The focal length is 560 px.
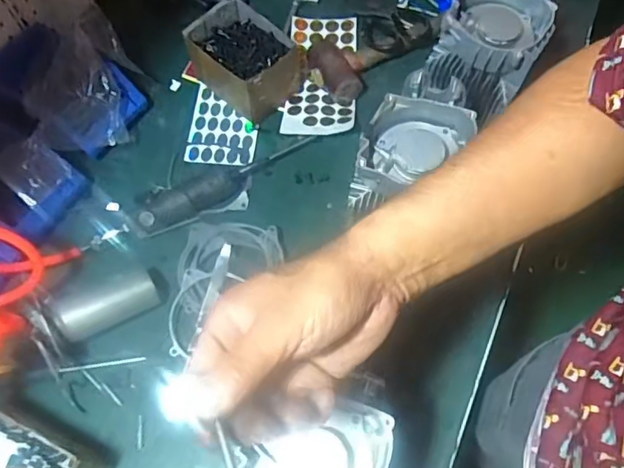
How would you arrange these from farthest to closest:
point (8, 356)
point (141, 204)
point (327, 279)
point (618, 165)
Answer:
point (141, 204) → point (8, 356) → point (618, 165) → point (327, 279)

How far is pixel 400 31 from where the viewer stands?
0.853 m

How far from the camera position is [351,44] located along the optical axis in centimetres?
87.5

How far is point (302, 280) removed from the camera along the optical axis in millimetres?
310

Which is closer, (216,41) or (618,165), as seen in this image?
(618,165)

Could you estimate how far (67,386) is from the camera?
0.678 m

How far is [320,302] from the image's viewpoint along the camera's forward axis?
1.006 ft

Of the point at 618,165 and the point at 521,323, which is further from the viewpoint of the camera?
the point at 521,323

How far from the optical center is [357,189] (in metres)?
0.613

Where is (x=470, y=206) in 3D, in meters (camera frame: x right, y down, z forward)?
(0.098, -0.017, 0.335)

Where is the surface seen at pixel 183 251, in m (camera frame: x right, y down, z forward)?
(-0.160, 0.021, 0.722)

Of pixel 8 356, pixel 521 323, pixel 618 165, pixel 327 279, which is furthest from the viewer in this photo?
pixel 521 323

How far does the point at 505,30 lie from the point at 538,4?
0.056 metres

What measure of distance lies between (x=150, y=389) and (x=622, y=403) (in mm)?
534

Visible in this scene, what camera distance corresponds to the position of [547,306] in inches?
32.17

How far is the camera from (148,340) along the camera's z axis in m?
0.693

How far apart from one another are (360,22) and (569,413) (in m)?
0.670

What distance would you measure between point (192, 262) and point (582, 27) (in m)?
0.811

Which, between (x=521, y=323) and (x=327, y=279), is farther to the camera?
(x=521, y=323)

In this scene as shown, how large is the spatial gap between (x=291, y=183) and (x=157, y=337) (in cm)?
26.3

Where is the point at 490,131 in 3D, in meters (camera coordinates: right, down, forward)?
(0.116, -0.067, 0.351)

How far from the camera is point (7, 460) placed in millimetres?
646

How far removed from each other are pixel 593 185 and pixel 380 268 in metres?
0.156
